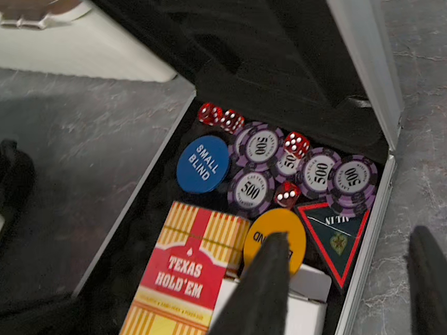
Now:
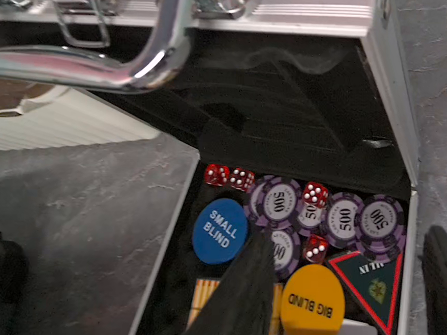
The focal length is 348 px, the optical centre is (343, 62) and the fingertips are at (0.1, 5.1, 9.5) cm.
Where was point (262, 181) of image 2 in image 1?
[249, 126]
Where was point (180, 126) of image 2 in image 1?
[178, 58]
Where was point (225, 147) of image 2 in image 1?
[219, 86]
